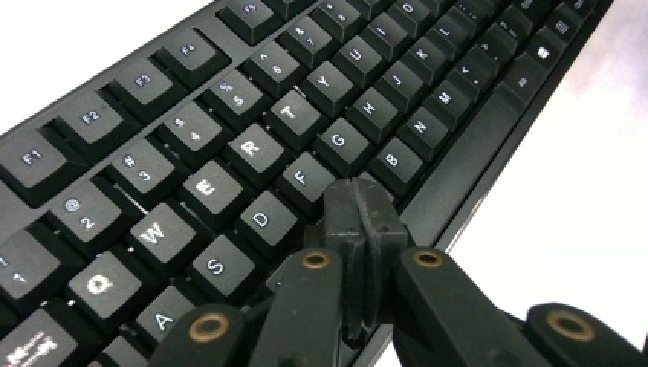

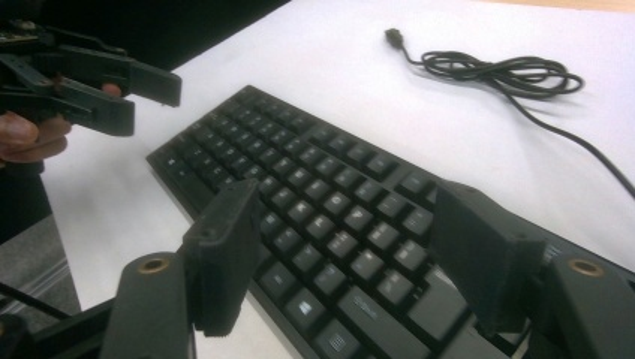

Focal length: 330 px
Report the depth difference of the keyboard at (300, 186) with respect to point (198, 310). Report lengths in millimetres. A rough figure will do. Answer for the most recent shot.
It's 157 mm deeper.

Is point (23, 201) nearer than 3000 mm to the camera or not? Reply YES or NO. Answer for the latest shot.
YES

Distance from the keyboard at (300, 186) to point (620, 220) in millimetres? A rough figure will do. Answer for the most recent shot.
I'd say 185 mm.

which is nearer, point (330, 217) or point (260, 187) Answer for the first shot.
Looks like point (330, 217).

